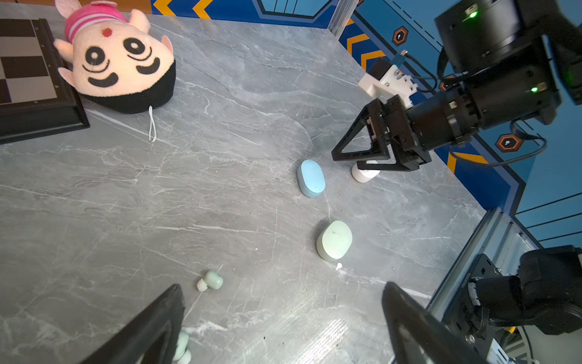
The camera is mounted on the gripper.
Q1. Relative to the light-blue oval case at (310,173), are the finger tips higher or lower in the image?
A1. lower

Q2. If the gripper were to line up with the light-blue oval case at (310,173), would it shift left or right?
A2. right

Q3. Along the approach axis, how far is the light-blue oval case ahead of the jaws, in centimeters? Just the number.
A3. 24.2

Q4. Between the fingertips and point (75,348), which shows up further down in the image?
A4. point (75,348)

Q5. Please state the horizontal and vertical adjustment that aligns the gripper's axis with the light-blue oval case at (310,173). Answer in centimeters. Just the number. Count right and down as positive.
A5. (4.7, 5.6)

